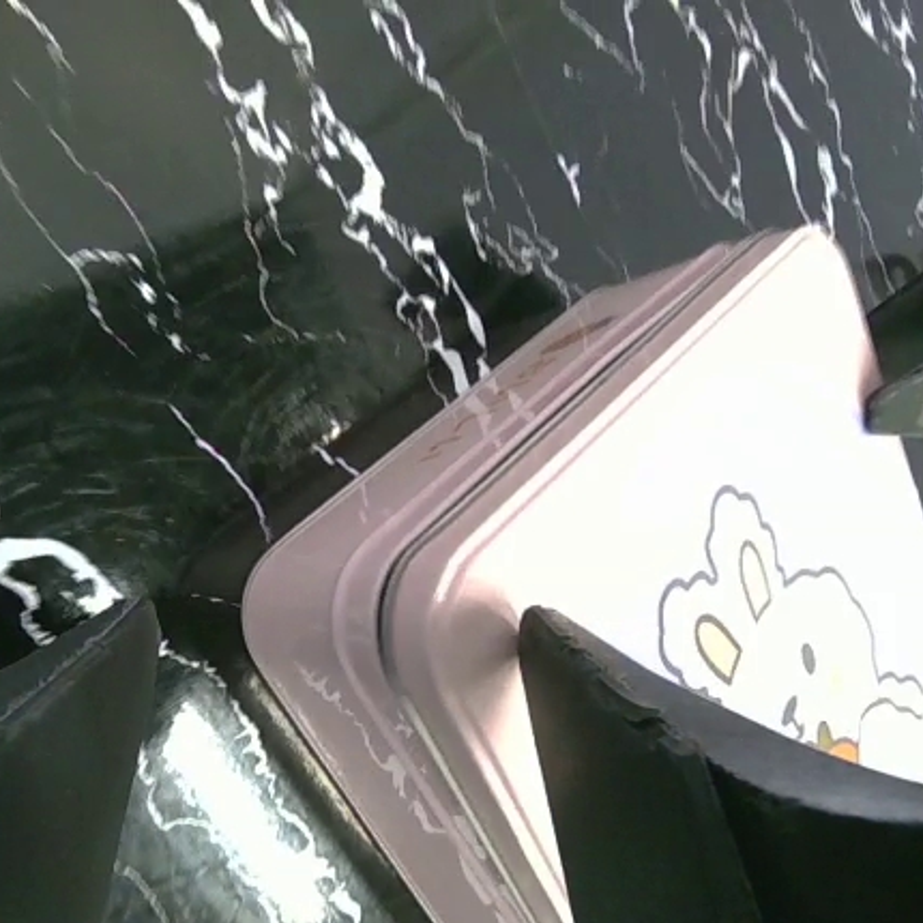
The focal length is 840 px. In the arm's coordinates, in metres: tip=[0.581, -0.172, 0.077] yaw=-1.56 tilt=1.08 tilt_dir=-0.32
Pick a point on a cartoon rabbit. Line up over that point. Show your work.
Cartoon rabbit: at (778, 645)
Spot straight below the gripper: (211, 629)
Gap right in the picture ≈ 0.121 m
Gap up in the picture ≈ -0.002 m
Picture right, in the arm's axes = (cos(yaw), sin(yaw)) = (cos(-1.56), sin(-1.56)) = (0.011, -1.000)
Picture up, in the arm's axes = (-sin(yaw), cos(yaw)) = (1.000, 0.011)
Move = gap right · picture right + gap up · picture up = 0.121 · (0.011, -1.000) + (-0.002) · (1.000, 0.011) = (-0.001, -0.121) m
New position = tip + move = (0.581, -0.172) + (-0.001, -0.121) = (0.580, -0.293) m
Length of the move = √((-0.001)² + (-0.121)²) = 0.121 m
Lined up to begin with (within 0.02 m)? 0.121 ≥ 0.02, so no
